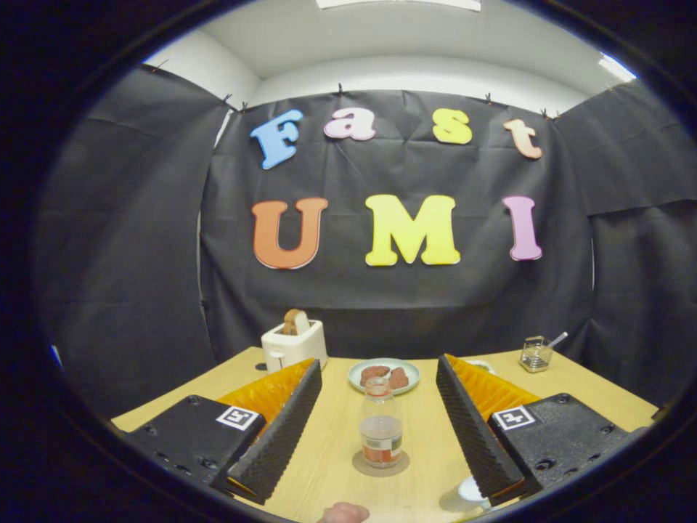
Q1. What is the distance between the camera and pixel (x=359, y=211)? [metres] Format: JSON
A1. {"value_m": 0.802}

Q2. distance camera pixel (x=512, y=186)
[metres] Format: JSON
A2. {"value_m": 0.672}

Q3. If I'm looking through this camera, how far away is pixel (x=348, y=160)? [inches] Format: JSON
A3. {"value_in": 31.2}

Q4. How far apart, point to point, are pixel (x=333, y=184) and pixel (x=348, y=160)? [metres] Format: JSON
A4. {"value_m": 0.117}

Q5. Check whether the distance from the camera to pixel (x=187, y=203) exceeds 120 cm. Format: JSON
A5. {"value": false}

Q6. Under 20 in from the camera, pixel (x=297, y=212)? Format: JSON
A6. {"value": false}

